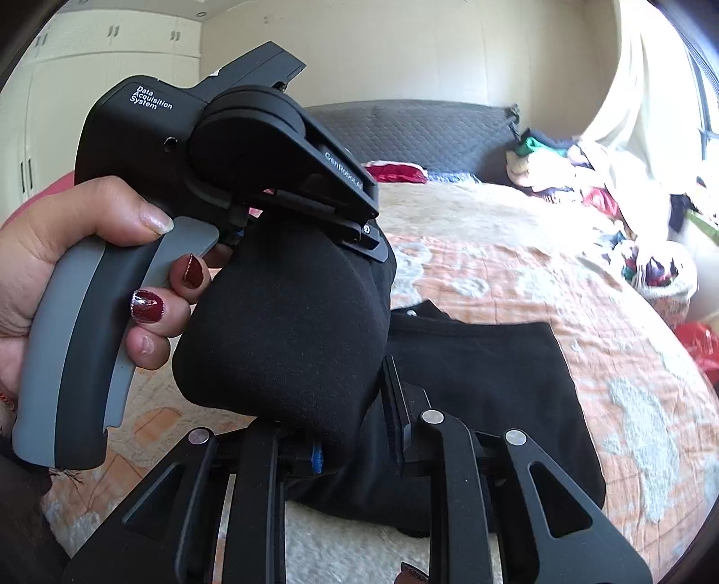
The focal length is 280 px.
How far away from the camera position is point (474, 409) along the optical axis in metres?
0.192

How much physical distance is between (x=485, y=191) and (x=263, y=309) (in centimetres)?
149.6

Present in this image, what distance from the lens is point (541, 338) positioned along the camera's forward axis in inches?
9.60

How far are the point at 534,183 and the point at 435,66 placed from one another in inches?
50.09

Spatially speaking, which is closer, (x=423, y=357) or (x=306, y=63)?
(x=423, y=357)

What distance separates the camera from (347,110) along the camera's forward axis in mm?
1775

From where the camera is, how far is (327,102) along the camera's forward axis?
1.897 m

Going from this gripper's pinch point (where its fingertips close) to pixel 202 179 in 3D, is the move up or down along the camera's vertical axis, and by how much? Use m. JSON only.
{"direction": "up", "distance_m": 0.075}

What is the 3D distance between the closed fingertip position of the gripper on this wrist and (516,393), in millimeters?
157

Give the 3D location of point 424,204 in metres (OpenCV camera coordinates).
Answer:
(0.251, -0.335, 0.970)

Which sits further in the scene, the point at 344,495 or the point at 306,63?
the point at 306,63

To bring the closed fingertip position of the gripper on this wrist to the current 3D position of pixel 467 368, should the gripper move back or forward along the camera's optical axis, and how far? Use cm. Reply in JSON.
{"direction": "forward", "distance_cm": 10.7}

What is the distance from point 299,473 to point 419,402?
4.3cm

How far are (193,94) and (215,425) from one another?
0.781 feet

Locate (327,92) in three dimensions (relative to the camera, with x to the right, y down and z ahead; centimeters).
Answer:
(-24.9, -169.9, 185.3)

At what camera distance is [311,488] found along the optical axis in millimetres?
146

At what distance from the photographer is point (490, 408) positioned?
190mm

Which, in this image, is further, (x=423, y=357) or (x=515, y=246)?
(x=515, y=246)

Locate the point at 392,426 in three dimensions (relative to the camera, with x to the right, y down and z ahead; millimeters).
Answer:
(10, 39, 74)

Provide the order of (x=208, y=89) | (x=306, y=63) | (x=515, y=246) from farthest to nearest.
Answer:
1. (x=306, y=63)
2. (x=515, y=246)
3. (x=208, y=89)

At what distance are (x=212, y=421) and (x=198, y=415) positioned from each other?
20mm

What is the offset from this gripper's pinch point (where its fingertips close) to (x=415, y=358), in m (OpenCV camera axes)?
(0.055, 0.025, 0.128)

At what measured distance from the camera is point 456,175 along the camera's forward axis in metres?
1.667

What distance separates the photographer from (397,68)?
1.645 m

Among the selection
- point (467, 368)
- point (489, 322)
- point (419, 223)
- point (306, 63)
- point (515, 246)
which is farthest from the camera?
point (306, 63)

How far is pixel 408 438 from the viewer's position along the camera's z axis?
2.68 inches

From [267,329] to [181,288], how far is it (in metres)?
0.037
